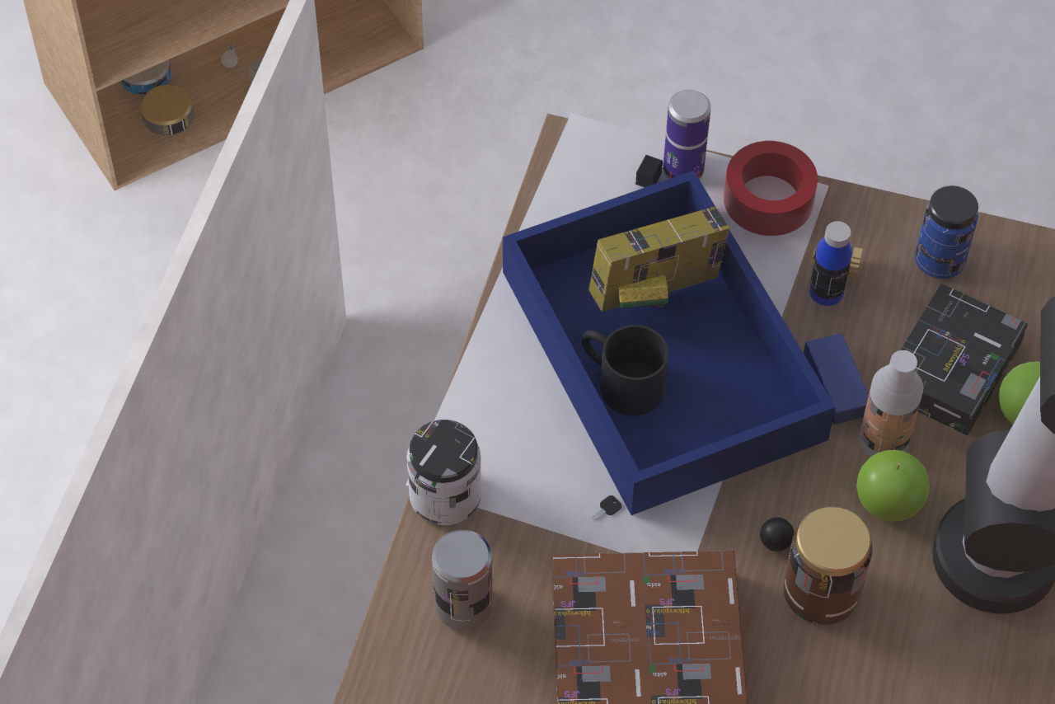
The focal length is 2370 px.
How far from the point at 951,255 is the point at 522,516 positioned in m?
0.629

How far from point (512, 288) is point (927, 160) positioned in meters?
1.162

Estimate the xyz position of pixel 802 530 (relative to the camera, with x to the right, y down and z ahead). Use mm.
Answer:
(304, 197, 2615)

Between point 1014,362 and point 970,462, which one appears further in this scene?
point 1014,362

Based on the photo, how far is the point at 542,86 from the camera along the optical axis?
394.4 cm

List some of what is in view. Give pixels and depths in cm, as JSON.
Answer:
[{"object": "mug", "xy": [630, 368], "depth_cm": 287.7}, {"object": "jar", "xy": [947, 232], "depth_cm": 287.7}]

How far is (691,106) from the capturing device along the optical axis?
2939 millimetres

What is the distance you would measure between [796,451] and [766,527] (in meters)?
0.133

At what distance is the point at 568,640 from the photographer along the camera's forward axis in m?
2.622

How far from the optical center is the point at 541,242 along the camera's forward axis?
2.922m

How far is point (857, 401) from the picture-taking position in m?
2.827

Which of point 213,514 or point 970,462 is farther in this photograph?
point 213,514

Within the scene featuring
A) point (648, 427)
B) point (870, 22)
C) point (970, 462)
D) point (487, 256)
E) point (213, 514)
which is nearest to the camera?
point (970, 462)

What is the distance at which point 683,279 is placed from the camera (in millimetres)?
2893

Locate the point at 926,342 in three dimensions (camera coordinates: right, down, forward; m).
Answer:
(0.482, -0.011, 2.857)

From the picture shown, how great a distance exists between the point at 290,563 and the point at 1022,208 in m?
1.314

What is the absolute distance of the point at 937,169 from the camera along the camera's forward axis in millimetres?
3854

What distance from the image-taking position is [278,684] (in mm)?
3338
